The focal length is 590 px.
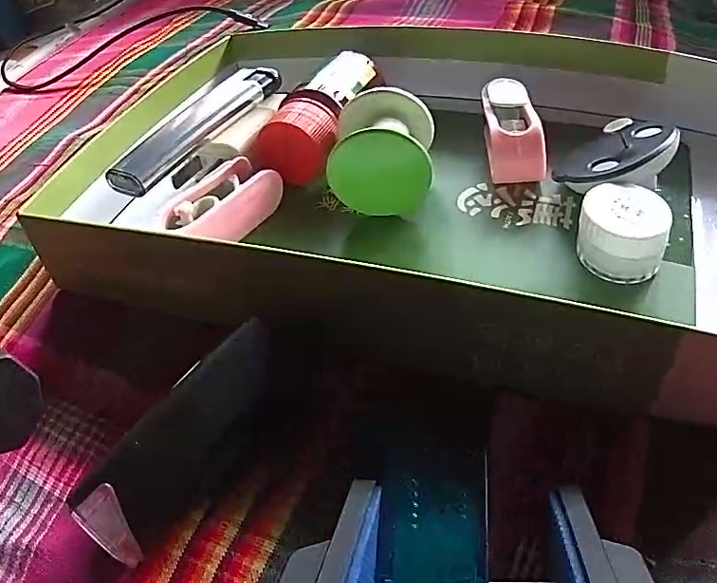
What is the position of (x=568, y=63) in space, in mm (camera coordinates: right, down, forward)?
(81, -95, 214)

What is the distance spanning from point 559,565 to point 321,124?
161 mm

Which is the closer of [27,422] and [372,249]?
[27,422]

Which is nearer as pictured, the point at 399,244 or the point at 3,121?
the point at 399,244

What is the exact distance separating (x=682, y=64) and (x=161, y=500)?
0.230 metres

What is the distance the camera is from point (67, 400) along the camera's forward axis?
166mm

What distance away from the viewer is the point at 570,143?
0.212m

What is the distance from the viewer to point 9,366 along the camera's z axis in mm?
97

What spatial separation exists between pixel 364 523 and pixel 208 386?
0.157 ft

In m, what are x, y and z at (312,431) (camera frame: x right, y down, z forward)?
(-0.012, 0.035, 0.145)

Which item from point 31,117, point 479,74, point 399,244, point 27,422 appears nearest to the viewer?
point 27,422

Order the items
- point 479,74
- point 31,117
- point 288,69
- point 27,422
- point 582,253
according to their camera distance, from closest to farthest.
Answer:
1. point 27,422
2. point 582,253
3. point 479,74
4. point 288,69
5. point 31,117

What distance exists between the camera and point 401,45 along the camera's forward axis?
0.240 m

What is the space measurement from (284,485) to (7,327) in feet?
0.455

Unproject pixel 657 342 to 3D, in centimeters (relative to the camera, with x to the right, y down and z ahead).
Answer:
(6.2, 1.0, 11.0)

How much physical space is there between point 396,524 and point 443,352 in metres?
0.045

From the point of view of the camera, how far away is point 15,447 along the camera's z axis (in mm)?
98

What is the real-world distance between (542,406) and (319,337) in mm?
61

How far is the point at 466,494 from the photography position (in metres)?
0.113

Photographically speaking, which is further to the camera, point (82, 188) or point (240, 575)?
point (82, 188)

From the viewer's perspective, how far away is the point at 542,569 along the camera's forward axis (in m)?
0.110

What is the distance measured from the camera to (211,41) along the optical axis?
37.2 centimetres

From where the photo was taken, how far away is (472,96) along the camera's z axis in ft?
0.787
